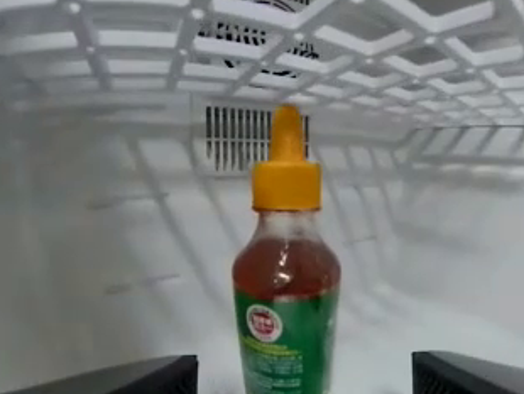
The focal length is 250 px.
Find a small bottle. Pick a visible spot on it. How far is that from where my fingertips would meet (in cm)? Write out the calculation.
Where the fingertips would meet: at (316, 350), depth ≈ 11.0 cm
Small bottle: at (288, 290), depth ≈ 9.9 cm
Forward = object depth - fingertip depth = 9.9 - 11.0 = -1.1 cm
Right of the fingertips ≈ -1.2 cm
Down from the fingertips ≈ -3.1 cm
Straight-line distance = √(forward² + right² + down²) = √((-1.1)² + (-1.2)² + (-3.1)²) = 3.5 cm
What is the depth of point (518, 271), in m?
0.182
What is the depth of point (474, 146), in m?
0.201
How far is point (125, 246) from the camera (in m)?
0.148
